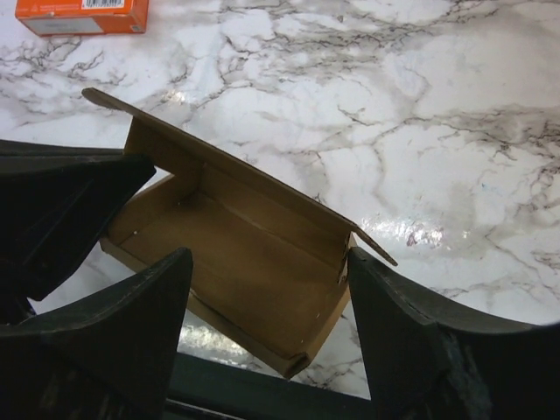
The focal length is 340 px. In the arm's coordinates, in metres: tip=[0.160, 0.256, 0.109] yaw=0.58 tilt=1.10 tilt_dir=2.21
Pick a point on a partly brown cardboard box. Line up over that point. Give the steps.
Partly brown cardboard box: pixel (269, 247)
Spot straight below the gripper: (285, 267)
Offset right in the picture ≈ -0.011 m
Offset up in the picture ≈ 0.013 m
Picture right, in the arm's axes = (cos(yaw), sin(yaw)) = (cos(0.58), sin(0.58)) = (0.836, 0.548)
Picture up, in the arm's axes = (-sin(yaw), cos(yaw)) = (-0.548, 0.836)
Move = offset right × picture right + offset up × picture up = -0.011 × (0.836, 0.548) + 0.013 × (-0.548, 0.836) = (-0.016, 0.005) m
Goal = tip + move = (0.160, 0.256) + (-0.016, 0.005) = (0.144, 0.261) m
Length of the move = √((-0.016)² + 0.005²) = 0.017 m
Lined up already (within 0.02 m)? 0.017 < 0.02, so yes
